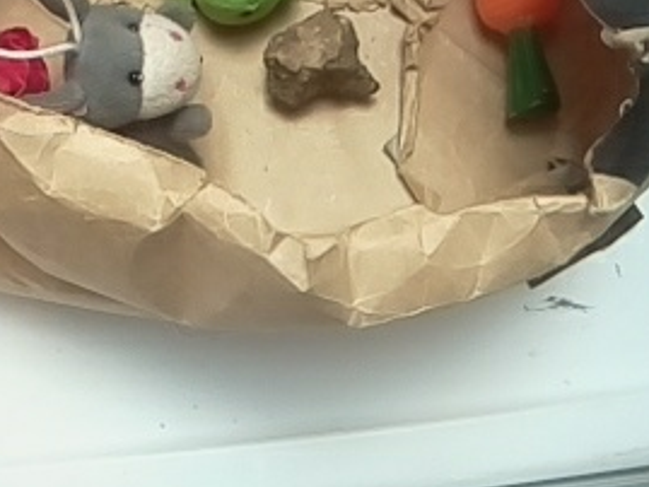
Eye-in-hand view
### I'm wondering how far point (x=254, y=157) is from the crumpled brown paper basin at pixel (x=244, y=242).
about 12.9 cm

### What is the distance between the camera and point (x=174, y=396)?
about 28.0 cm

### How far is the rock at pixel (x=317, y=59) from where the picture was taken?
about 28.5 cm

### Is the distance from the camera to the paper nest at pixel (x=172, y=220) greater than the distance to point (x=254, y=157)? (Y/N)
N

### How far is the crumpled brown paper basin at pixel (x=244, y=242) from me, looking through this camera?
about 17.4 cm

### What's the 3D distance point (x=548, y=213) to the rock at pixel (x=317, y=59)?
about 11.9 cm

